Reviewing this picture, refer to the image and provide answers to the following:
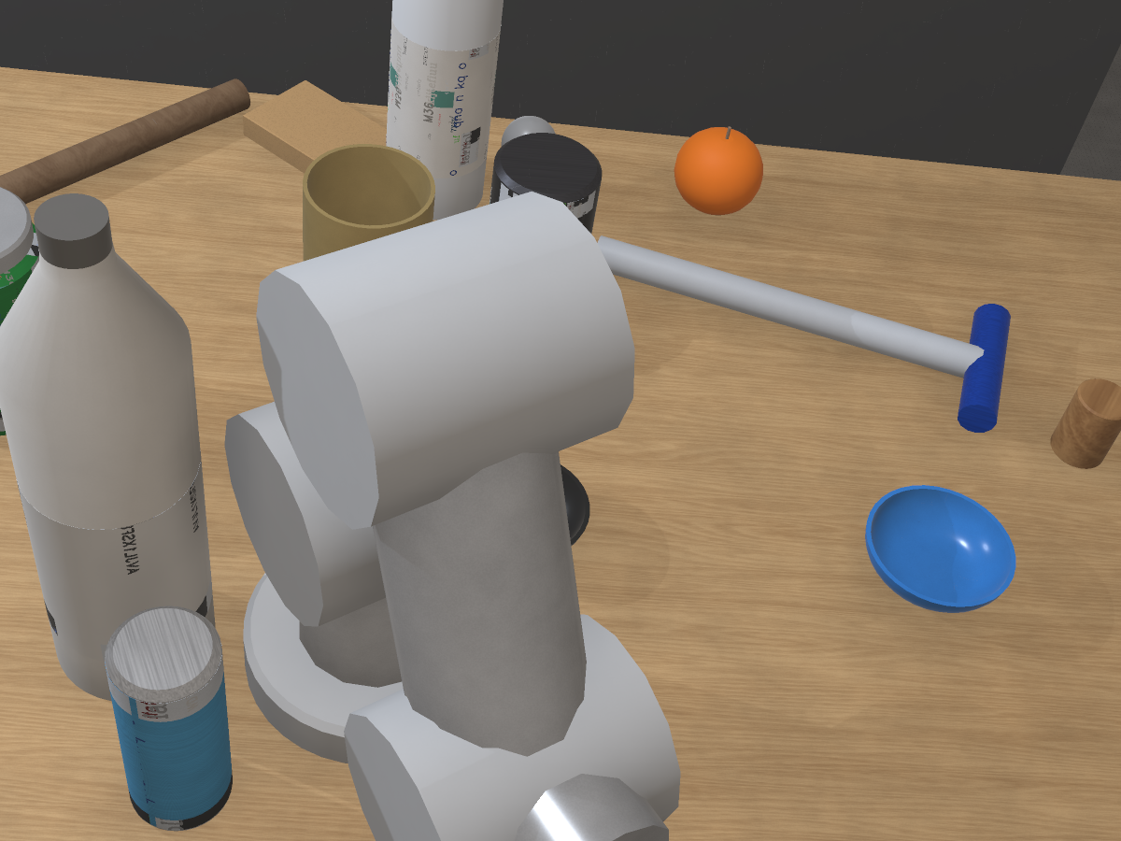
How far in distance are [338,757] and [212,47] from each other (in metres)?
0.83

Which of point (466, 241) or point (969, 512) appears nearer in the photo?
point (466, 241)

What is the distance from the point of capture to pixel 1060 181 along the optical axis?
1.25 metres

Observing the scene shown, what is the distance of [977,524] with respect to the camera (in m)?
0.96

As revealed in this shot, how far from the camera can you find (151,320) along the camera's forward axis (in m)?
0.66

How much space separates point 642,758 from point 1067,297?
0.65 m

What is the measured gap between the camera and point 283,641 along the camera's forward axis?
2.683 ft

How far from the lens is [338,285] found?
0.57m

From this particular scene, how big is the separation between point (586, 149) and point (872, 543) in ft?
1.08

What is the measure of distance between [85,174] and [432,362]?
0.63m

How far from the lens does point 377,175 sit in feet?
3.43

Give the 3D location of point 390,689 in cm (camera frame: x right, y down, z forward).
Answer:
(-9.2, 14.5, 80.6)

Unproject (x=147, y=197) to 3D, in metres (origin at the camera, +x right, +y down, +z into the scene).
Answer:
(-0.305, -0.165, 1.100)

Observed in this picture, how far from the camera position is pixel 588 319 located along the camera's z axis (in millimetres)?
592

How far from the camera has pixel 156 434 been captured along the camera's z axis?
2.225ft

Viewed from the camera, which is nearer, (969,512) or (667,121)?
(969,512)

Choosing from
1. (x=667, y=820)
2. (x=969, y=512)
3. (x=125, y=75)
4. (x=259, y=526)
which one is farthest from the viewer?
(x=125, y=75)

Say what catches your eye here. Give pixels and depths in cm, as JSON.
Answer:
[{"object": "cylinder", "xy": [1088, 424], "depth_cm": 100.1}, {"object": "bottle", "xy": [102, 439], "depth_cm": 66.1}]
